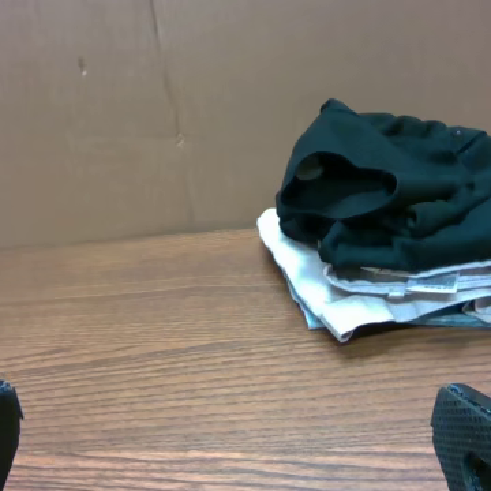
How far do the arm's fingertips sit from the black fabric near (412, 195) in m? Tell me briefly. roughly 0.293 m
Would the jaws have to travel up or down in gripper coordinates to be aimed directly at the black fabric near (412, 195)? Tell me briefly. Go down.
